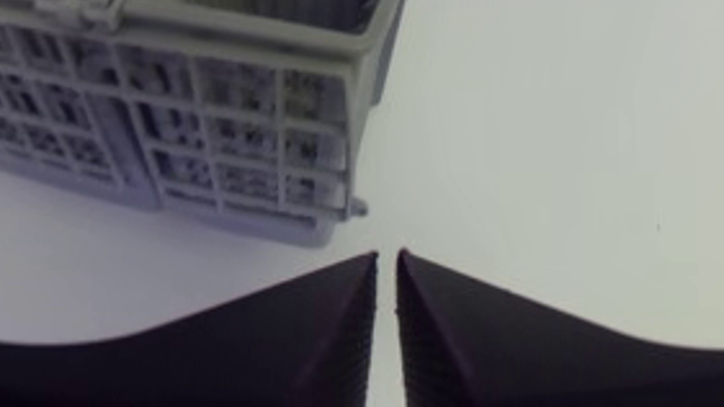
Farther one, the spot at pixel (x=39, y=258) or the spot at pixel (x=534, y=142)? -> the spot at pixel (x=534, y=142)
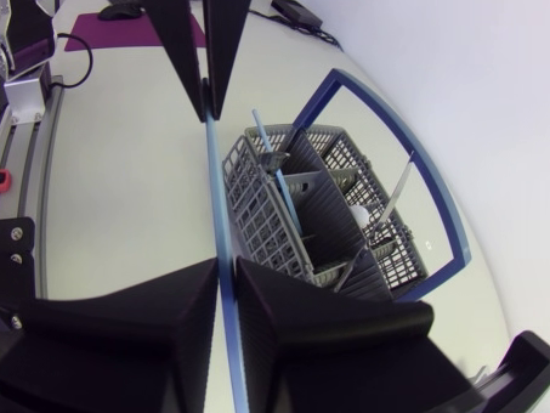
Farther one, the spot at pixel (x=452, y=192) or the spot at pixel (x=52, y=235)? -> the spot at pixel (x=452, y=192)
